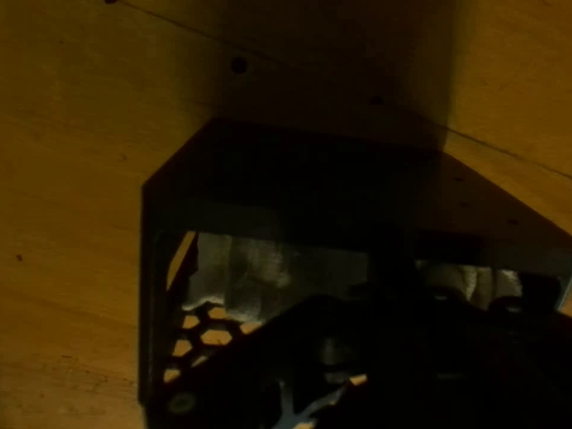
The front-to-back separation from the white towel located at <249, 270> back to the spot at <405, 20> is 4.4cm.
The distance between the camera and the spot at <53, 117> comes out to 24.8cm.
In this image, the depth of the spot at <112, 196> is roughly 26.6cm.
